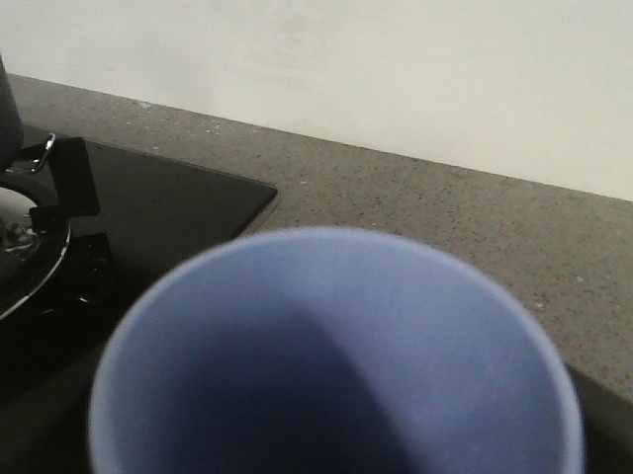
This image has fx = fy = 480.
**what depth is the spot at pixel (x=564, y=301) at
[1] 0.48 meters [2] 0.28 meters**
2

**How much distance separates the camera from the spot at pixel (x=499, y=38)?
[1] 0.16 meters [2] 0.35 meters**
2

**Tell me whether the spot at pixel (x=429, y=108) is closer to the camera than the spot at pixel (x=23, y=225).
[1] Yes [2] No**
2

